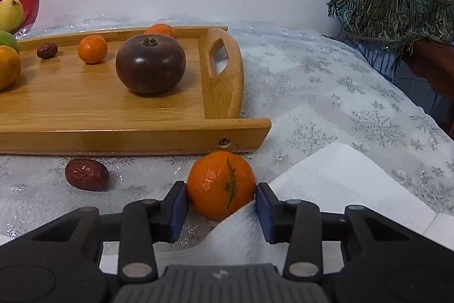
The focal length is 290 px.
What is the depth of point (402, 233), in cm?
6.7
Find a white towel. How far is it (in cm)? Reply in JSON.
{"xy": [358, 181], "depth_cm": 18.0}
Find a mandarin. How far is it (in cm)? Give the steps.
Location: (220, 184)
Opposite edges: (190, 203), (249, 164)
Span in pixels = √((249 - 190)² + (203 - 164)²) = 71 px
Actual span ≈ 3.5 cm
Depth = focal length · actual span / span in pixels = 290 · 3.5 / 71 = 14.3 cm
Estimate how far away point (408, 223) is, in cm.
14.9
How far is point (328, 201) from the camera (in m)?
0.164
